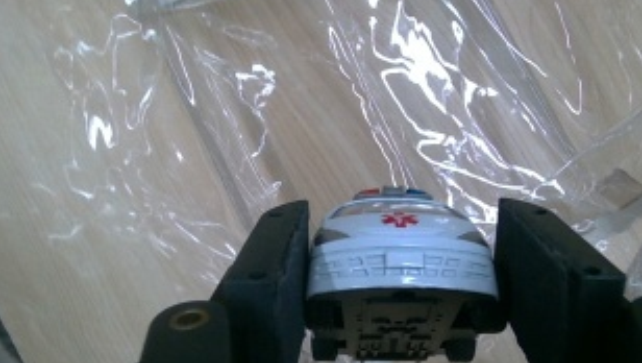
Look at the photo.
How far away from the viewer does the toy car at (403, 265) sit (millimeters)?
Around 86 mm.
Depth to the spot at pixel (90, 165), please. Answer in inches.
The camera is 10.5 in from the spot at pixel (90, 165).
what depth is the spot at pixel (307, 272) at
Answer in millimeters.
About 95 mm from the camera.
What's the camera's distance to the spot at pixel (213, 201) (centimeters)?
Roughly 26.2 cm.
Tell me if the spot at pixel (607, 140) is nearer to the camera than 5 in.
No
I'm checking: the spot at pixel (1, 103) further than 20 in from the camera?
No
